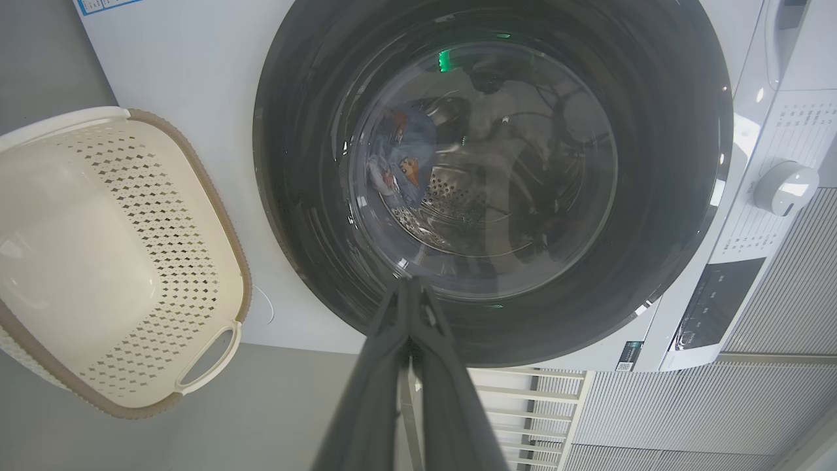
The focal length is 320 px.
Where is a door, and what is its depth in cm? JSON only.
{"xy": [295, 195], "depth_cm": 34.2}
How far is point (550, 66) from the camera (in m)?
0.29
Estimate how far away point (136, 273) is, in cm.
41.0
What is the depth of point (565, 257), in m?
0.36
